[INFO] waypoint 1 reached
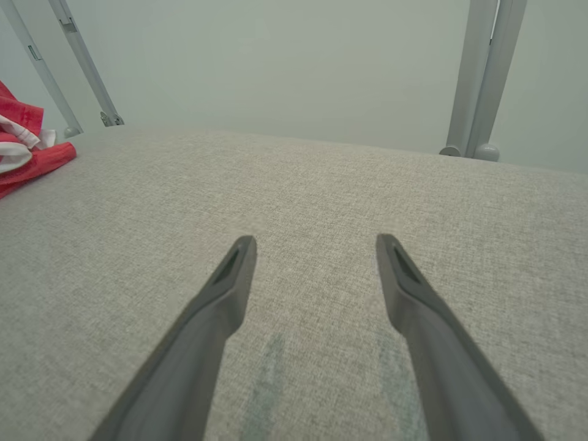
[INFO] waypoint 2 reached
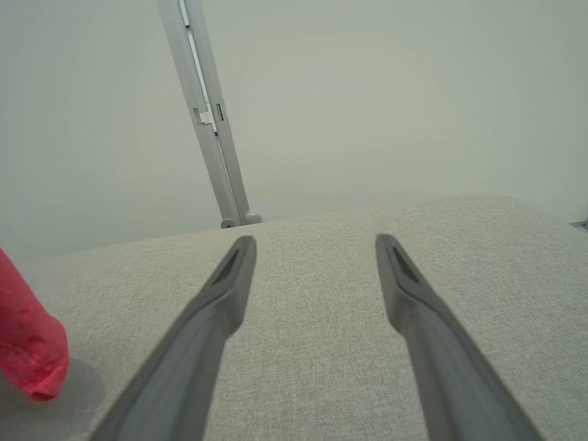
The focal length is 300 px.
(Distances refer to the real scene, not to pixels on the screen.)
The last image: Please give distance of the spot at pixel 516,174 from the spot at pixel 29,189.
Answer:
45.2 in
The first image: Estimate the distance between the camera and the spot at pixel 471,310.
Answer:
5.3 in
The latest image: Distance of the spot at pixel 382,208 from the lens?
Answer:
16.6 in
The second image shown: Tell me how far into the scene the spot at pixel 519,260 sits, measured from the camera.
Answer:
11.2 in
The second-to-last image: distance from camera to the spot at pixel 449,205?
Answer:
7.8 in
